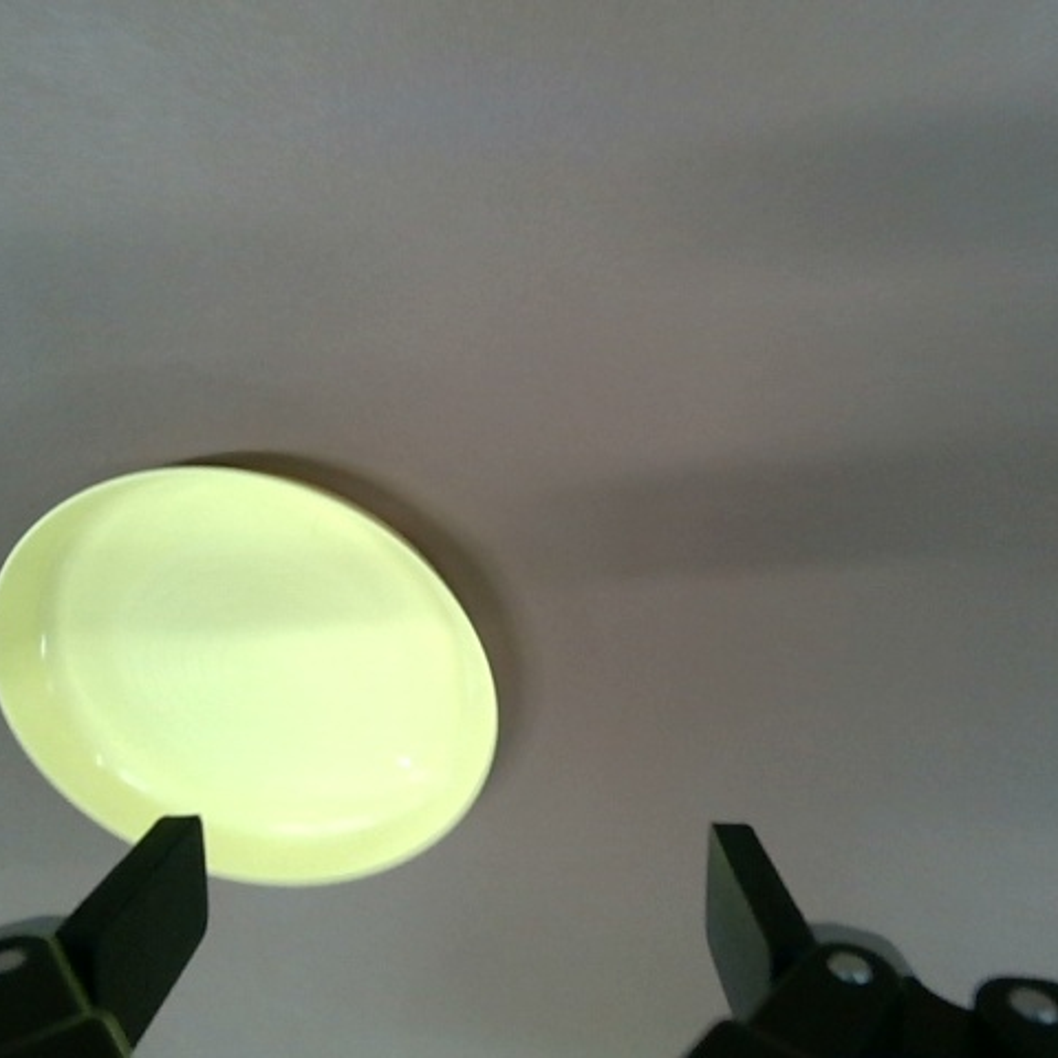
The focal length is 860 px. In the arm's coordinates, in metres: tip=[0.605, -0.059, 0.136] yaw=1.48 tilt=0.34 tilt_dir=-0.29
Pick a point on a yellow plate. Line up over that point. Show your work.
Yellow plate: at (219, 644)
Where the gripper would land: (512, 534)
Offset right in the picture ≈ -0.109 m
Offset up in the picture ≈ -0.047 m
Picture right, in the arm's axes = (cos(yaw), sin(yaw)) = (cos(1.48), sin(1.48)) = (0.091, 0.996)
Picture up, in the arm's axes = (-sin(yaw), cos(yaw)) = (-0.996, 0.091)
Move = offset right × picture right + offset up × picture up = -0.109 × (0.091, 0.996) + (-0.047) × (-0.996, 0.091) = (0.037, -0.113) m
Target = tip + move = (0.605, -0.059) + (0.037, -0.113) = (0.642, -0.172) m
Length of the move = √(0.037² + (-0.113)²) = 0.119 m
Already lined up (within 0.02 m)? 0.119 ≥ 0.02, so no
